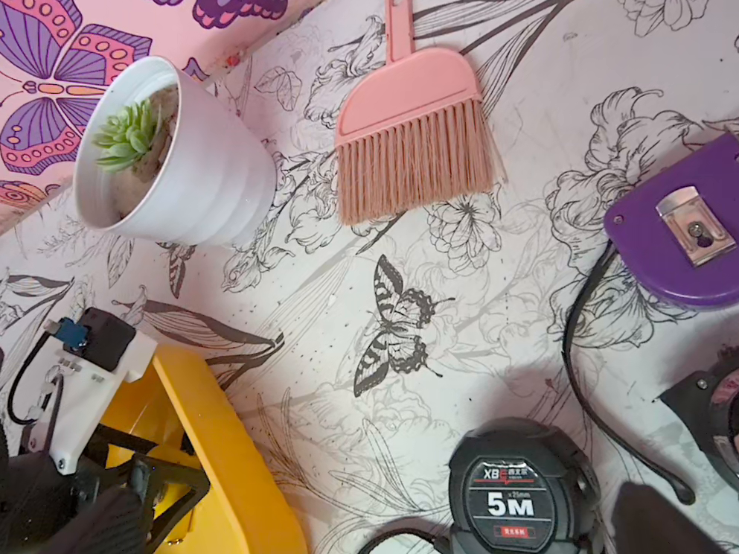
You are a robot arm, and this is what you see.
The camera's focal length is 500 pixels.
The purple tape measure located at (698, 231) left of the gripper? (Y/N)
N
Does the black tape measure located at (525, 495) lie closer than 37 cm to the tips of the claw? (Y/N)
Y
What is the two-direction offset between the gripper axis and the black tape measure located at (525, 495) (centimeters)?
right by 6.7, then down by 11.6
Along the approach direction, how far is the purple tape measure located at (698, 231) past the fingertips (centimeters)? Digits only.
14.3
